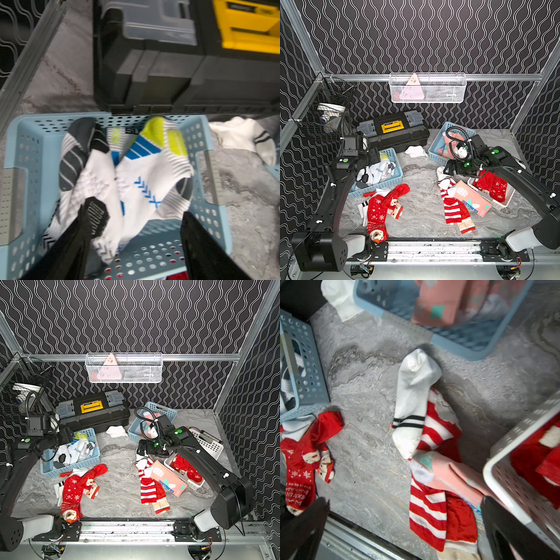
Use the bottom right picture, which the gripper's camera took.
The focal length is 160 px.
> Work out how far the gripper fingertips are from the white black-striped sock @ (414, 386). I need it in inches. Roughly is fine.
About 7 inches
